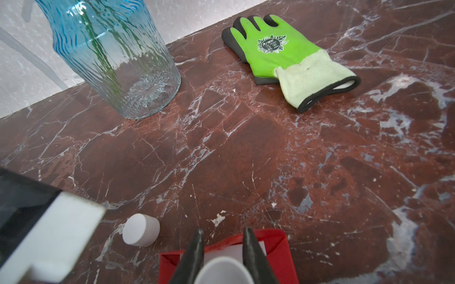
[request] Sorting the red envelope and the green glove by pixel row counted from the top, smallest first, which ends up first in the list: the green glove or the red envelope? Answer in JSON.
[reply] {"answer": "the green glove"}
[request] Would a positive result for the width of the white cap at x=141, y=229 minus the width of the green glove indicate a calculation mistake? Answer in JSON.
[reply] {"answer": "yes"}
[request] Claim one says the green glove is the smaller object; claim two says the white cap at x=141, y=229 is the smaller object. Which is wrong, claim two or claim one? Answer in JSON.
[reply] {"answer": "claim one"}
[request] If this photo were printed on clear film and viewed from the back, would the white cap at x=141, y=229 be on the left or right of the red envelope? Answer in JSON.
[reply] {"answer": "right"}
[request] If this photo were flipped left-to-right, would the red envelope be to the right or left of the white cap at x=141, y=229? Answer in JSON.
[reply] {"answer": "left"}
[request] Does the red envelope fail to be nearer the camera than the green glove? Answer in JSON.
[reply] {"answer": "no"}
